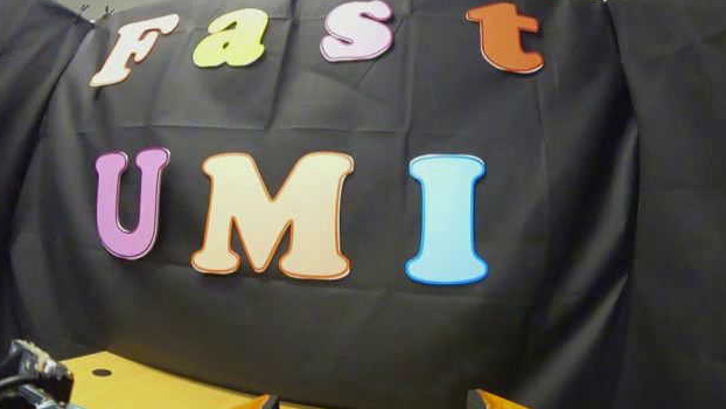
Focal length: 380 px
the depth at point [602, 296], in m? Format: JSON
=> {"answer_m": 0.708}
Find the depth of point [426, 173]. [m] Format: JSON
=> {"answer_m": 0.784}
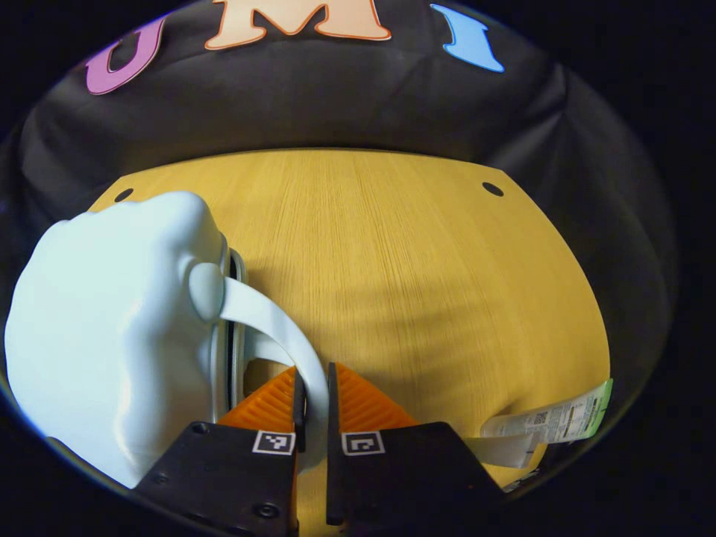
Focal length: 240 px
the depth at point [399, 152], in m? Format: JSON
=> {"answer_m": 0.495}
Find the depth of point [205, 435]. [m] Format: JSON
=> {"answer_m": 0.053}
